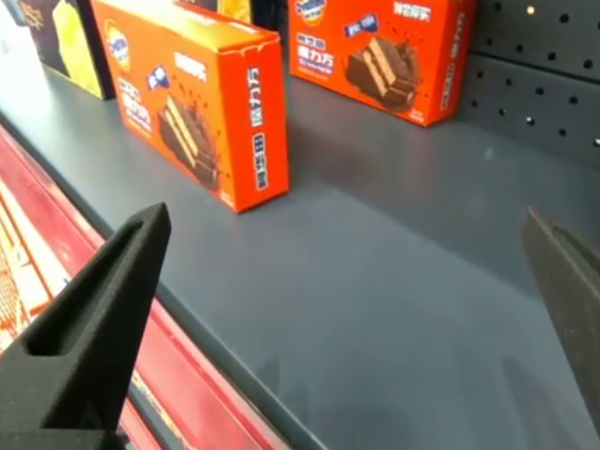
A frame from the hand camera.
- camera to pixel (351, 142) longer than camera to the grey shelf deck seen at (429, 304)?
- yep
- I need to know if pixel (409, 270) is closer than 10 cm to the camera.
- nope
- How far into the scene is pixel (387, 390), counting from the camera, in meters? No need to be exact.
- About 0.19 m from the camera.
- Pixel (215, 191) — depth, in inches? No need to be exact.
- Maybe 11 in.
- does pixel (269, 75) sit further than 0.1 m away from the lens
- yep
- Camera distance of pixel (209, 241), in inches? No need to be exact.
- Looks like 10 in.
